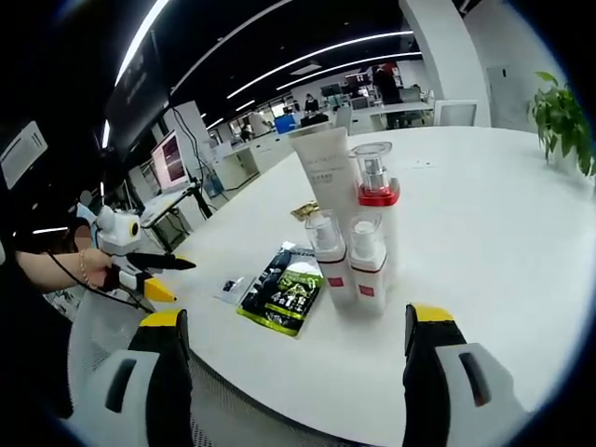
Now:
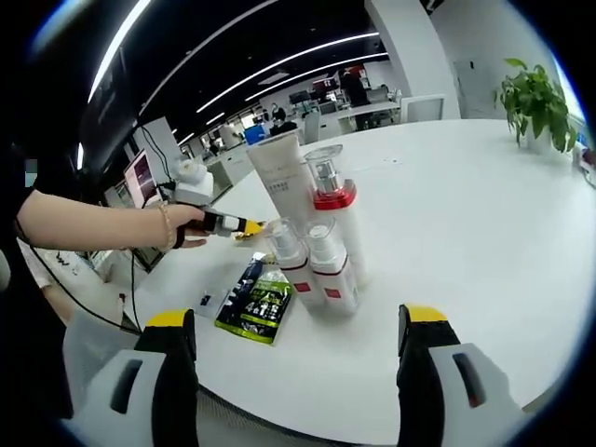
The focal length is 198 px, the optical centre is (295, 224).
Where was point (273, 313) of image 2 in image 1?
[299, 305]
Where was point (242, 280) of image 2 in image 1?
[269, 269]
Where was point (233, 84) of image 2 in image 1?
[264, 72]
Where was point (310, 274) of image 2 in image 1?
[347, 269]
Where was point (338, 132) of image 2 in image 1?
[369, 129]
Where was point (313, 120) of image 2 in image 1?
[345, 114]
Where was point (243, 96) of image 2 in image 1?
[274, 85]
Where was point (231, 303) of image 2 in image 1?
[256, 291]
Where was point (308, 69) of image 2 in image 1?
[341, 63]
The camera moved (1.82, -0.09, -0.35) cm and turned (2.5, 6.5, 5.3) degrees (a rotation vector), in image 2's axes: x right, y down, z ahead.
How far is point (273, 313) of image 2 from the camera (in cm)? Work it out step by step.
Same point in image 1: (299, 305)
Lens distortion: too large to triangulate
Depth by eye ≈ 24.3 cm
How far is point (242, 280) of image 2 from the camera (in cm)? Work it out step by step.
Same point in image 1: (269, 269)
Lens distortion: small
Corrected for the turn = (269, 269) rotated by (-2.5, -6.5, -5.3) degrees = (250, 283)
Parallax in x = 250 − 242 = 8 px, too small to triangulate
Depth by eye ≈ 31.9 cm
